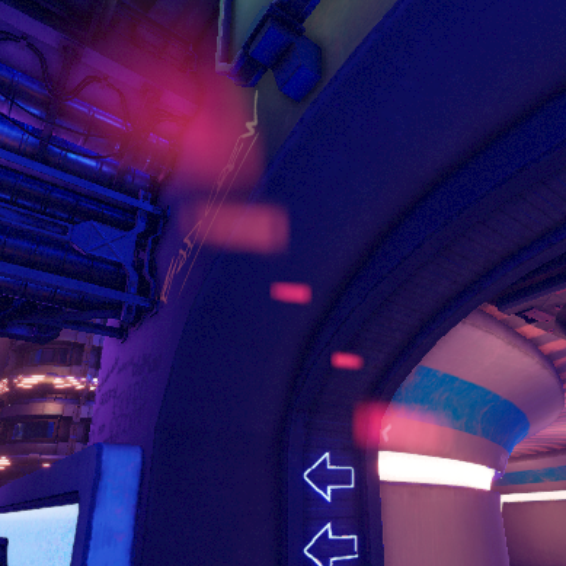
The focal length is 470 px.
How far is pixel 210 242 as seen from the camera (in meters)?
8.11

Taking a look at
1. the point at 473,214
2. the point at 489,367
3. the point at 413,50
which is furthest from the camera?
the point at 489,367

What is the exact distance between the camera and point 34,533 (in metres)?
3.82

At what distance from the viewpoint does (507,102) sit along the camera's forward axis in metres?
6.32

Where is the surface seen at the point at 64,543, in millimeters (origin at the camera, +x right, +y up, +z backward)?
(-1391, -1684, -2961)

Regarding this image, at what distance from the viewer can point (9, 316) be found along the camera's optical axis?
31.1ft

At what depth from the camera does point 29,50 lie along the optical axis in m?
9.84

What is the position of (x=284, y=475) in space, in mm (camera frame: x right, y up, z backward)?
(50, -3789, -8805)

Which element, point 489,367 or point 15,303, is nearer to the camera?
point 15,303

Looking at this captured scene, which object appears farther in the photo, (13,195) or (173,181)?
(173,181)

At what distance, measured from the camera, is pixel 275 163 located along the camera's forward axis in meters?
6.93

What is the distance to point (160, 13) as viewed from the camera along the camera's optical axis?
13623 mm

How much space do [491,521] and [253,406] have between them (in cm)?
1191

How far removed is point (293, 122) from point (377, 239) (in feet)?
8.82

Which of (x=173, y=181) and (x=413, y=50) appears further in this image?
(x=173, y=181)

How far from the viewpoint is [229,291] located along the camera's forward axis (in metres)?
8.14

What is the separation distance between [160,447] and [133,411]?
63.0 inches

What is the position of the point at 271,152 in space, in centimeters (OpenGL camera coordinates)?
(-13, 184, -699)

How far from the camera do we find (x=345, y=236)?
8126 mm

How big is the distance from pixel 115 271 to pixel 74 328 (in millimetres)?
1745

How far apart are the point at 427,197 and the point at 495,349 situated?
5872 mm

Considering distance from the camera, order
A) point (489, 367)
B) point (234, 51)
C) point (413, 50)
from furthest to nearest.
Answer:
point (489, 367)
point (234, 51)
point (413, 50)

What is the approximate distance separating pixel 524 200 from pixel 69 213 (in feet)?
27.9
